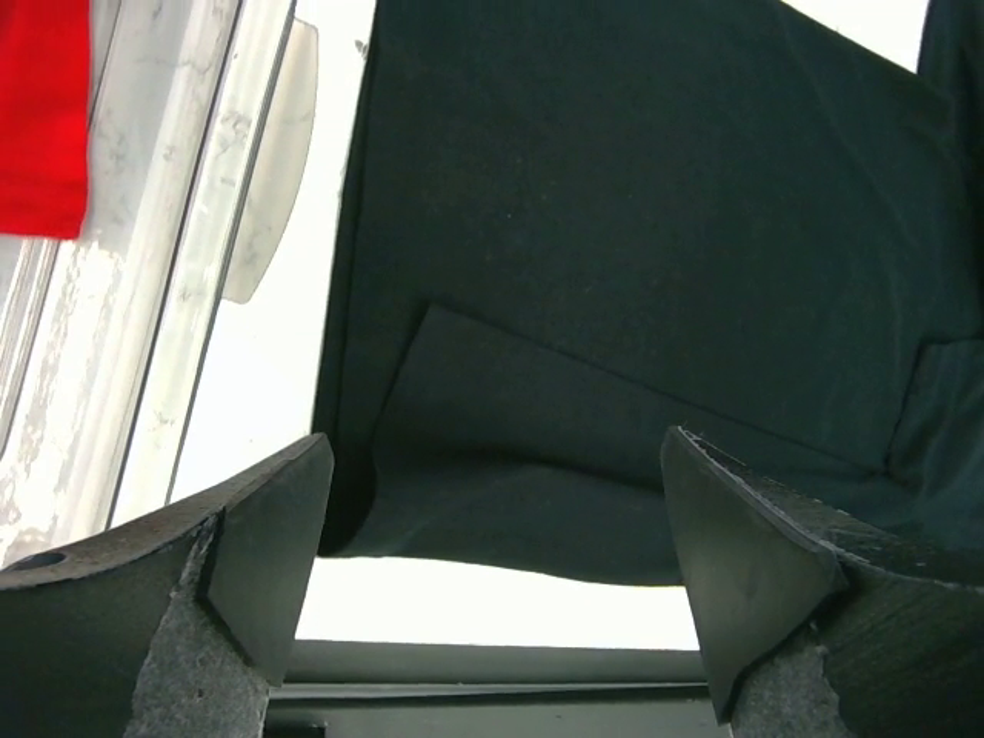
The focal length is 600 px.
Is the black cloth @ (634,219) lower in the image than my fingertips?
No
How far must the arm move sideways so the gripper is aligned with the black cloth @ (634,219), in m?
Right 0.082 m
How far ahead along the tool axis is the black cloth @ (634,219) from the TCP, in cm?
21.7 cm
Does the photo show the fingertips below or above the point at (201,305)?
Below
